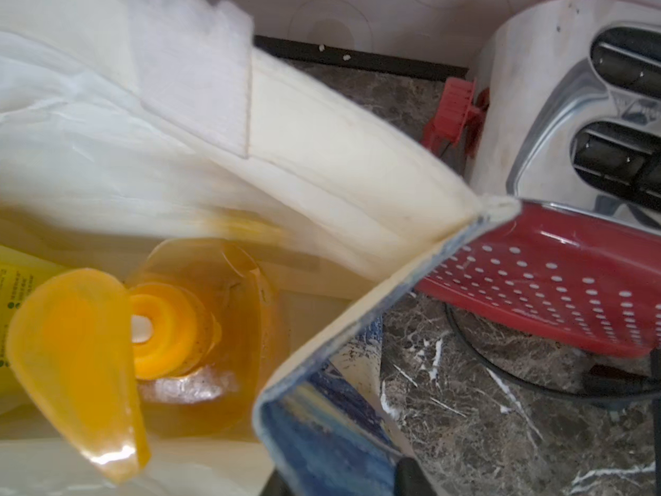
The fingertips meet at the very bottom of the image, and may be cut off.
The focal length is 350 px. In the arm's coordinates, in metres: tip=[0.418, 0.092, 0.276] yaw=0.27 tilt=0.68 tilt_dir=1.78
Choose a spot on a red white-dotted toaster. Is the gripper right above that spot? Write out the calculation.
Red white-dotted toaster: pixel (634, 270)
Spot straight below the gripper: (347, 479)
Error right in the image ≈ 0.164 m
Error up in the image ≈ 0.077 m
Image right, in the arm's axes = (cos(yaw), sin(yaw)) = (cos(0.27), sin(0.27)) = (0.964, 0.267)
Image up, in the arm's axes = (-sin(yaw), cos(yaw)) = (-0.267, 0.964)
Move = error right × image right + error up × image up = 0.164 × (0.964, 0.267) + 0.077 × (-0.267, 0.964) = (0.138, 0.118) m
New position = tip + move = (0.418, 0.092) + (0.138, 0.118) = (0.556, 0.210) m
Length of the move = √(0.138² + 0.118²) = 0.182 m
Lined up (within 0.02 m)? 0.182 ≥ 0.02, so no
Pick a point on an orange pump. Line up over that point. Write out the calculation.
Orange pump: pixel (191, 320)
Spot straight below the gripper: (347, 479)
Error right in the image ≈ -0.061 m
Error up in the image ≈ 0.043 m
Image right, in the arm's axes = (cos(yaw), sin(yaw)) = (cos(0.27), sin(0.27)) = (0.964, 0.267)
Image up, in the arm's axes = (-sin(yaw), cos(yaw)) = (-0.267, 0.964)
Move = error right × image right + error up × image up = -0.061 × (0.964, 0.267) + 0.043 × (-0.267, 0.964) = (-0.070, 0.025) m
New position = tip + move = (0.418, 0.092) + (-0.070, 0.025) = (0.348, 0.117) m
Length of the move = √((-0.070)² + 0.025²) = 0.074 m
Lined up before moving (within 0.02 m)? 0.074 ≥ 0.02, so no
